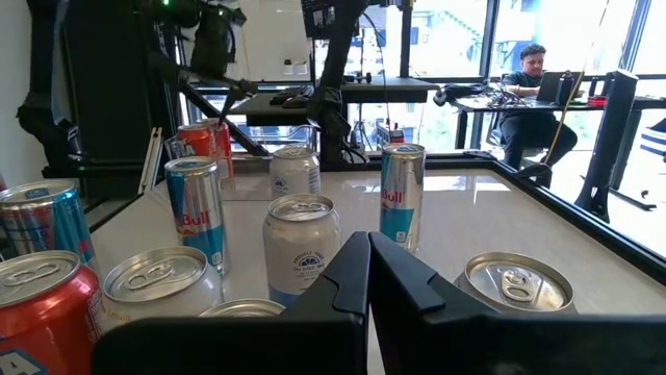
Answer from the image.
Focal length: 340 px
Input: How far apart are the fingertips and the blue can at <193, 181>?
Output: approx 270 mm
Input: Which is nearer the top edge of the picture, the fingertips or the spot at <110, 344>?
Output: the fingertips
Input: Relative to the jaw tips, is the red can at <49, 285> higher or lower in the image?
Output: lower
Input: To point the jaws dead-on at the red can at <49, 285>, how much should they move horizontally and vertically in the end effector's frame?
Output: left 177 mm, then down 64 mm
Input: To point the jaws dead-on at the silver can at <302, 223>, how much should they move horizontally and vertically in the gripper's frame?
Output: left 38 mm, then down 60 mm
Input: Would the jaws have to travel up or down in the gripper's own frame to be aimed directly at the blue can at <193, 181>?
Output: down
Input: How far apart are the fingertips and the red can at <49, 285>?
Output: approx 199 mm
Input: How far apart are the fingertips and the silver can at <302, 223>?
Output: approx 154 mm
